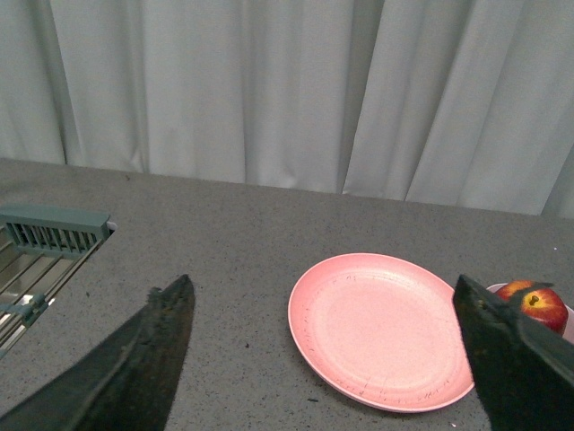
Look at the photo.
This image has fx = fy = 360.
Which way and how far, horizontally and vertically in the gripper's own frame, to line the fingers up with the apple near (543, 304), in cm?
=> Aligning the claw with the apple near (543, 304) in the gripper's own frame takes 28 cm to the right and 21 cm down.
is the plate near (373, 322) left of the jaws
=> No
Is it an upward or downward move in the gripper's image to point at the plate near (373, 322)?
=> Shift down, then it points at the plate near (373, 322).
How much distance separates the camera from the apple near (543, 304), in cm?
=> 40 cm from the camera.
